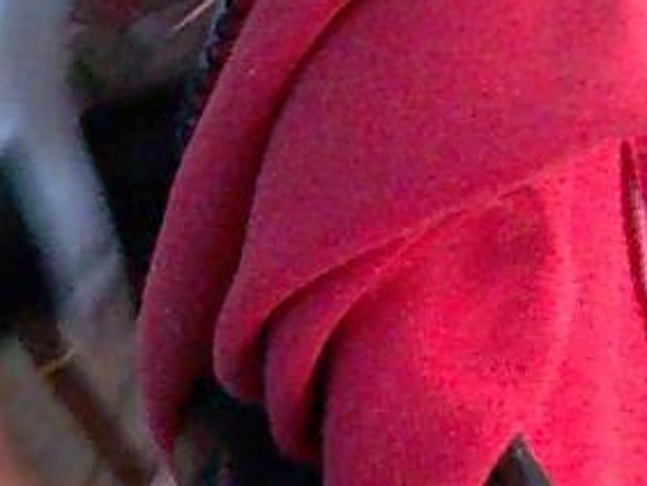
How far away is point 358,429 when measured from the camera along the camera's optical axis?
61 millimetres

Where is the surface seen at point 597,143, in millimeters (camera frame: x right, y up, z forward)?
(18, 6, 62)

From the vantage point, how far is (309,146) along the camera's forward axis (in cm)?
6.5

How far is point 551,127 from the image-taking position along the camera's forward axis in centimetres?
6.2

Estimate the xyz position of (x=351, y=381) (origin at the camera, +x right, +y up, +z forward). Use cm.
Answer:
(0.2, -0.9, 6.3)

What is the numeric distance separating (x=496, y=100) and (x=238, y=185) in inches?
0.83

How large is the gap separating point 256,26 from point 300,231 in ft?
0.051

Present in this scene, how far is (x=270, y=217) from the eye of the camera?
0.066m

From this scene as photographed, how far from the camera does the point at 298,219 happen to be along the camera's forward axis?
0.065 m

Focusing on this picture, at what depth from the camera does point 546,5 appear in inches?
2.51

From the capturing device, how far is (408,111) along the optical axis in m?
0.063

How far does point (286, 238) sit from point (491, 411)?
1.8 centimetres

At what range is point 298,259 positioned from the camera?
64mm

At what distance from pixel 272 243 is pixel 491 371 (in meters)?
0.018

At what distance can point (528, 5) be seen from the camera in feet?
0.210

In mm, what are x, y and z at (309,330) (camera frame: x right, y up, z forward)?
(-1, -6, 65)
